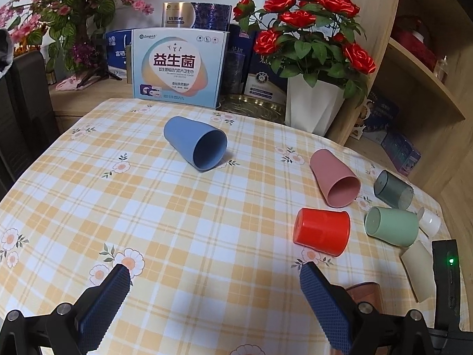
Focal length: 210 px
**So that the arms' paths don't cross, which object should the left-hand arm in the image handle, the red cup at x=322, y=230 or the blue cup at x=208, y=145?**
the blue cup

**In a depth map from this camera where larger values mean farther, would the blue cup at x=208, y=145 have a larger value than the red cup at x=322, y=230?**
yes

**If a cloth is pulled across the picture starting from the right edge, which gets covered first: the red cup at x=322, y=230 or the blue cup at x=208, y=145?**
the red cup

